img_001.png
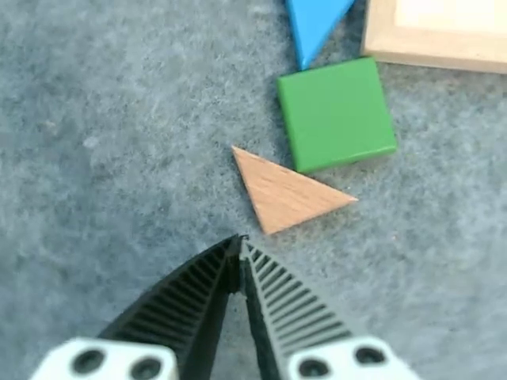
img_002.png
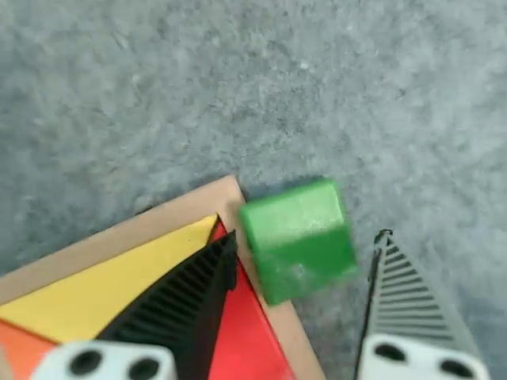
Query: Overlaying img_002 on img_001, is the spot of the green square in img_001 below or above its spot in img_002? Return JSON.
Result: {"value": "above"}
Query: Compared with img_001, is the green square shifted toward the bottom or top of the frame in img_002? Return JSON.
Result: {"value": "bottom"}
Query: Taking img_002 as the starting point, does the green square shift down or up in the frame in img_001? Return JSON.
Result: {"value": "up"}
